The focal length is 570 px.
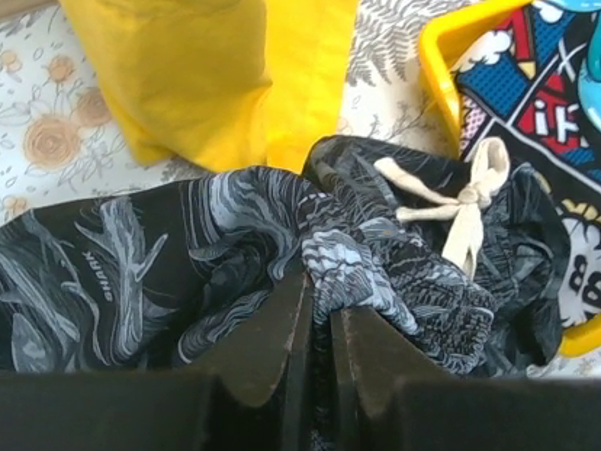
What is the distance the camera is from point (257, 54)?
313mm

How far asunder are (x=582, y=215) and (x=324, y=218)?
0.295 meters

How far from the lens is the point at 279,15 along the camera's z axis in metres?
0.426

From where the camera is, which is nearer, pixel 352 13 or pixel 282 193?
pixel 282 193

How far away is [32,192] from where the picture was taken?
1.368 feet

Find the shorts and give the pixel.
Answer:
(163,261)

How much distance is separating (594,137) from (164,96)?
27.9 centimetres

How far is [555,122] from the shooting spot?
0.375m

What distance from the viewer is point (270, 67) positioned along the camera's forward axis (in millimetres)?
429

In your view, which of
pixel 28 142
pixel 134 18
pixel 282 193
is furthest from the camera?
pixel 28 142

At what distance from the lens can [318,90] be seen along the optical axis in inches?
17.00

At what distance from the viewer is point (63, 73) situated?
42.4cm

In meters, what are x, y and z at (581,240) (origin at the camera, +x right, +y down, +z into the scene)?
(0.191, 0.010, 0.378)

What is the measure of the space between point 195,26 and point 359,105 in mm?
199

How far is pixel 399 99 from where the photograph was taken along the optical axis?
439mm

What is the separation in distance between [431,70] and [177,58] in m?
0.177

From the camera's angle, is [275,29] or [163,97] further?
[275,29]

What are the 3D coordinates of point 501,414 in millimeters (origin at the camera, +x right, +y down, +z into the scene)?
(13, 12, 35)
